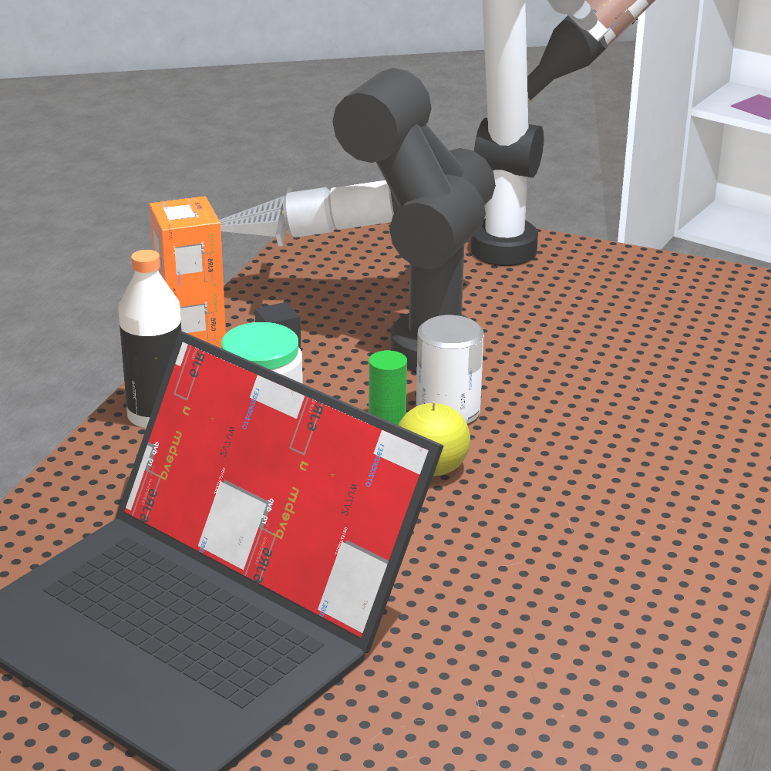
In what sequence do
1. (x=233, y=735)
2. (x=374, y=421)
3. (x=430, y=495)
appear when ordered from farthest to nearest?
(x=430, y=495) → (x=374, y=421) → (x=233, y=735)

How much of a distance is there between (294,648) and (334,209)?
685 mm

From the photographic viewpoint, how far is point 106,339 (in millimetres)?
3282

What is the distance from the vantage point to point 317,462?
5.139 feet

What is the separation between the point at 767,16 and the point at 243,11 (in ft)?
5.22

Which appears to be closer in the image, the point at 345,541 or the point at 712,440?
the point at 345,541

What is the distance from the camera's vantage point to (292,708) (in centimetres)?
145.0

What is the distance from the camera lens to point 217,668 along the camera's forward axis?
4.897ft

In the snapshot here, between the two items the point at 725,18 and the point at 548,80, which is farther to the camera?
the point at 725,18

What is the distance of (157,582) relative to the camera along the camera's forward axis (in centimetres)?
159.9

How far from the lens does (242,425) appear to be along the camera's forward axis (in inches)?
63.71

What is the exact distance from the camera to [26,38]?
14.700ft

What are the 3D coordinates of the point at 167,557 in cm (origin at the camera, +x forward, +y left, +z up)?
(163.6, 21.7, -17.1)

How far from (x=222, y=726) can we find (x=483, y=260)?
96.0 cm

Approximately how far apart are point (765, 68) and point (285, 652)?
2.50 metres

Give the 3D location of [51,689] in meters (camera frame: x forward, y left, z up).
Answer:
(1.467, 0.299, -0.272)

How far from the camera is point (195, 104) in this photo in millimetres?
4371
